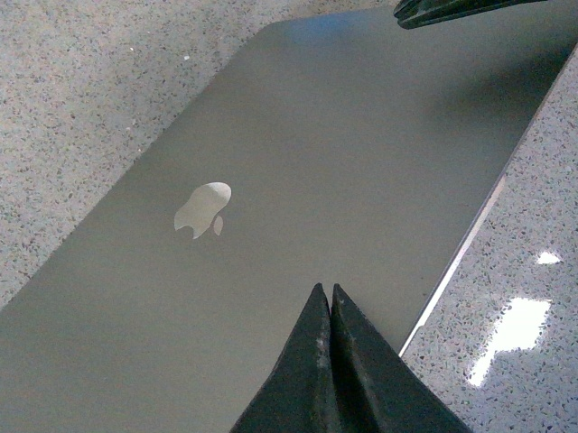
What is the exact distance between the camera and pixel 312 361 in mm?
68

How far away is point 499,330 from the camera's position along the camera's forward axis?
230 mm

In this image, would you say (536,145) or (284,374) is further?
(536,145)

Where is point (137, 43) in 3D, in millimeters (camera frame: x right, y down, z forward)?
(-122, -144, 289)

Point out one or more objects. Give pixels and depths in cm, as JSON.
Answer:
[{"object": "table", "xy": [519, 329], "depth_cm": 23.1}]

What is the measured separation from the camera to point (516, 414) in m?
0.218

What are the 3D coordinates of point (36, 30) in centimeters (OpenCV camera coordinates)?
(-20.4, -15.5, 28.9)

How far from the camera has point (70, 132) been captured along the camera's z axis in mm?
263

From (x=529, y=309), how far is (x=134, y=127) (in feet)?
0.994

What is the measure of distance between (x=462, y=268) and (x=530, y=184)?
3.32 inches

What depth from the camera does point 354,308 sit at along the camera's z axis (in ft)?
0.277

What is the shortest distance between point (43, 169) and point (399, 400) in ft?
0.924

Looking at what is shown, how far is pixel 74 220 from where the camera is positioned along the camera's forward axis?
24.4 centimetres

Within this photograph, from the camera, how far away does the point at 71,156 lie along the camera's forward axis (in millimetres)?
258

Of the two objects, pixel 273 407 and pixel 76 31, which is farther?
pixel 76 31

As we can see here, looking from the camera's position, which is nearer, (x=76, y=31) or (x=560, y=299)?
(x=560, y=299)

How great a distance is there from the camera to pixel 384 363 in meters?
0.068

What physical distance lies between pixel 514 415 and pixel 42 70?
40.9 centimetres
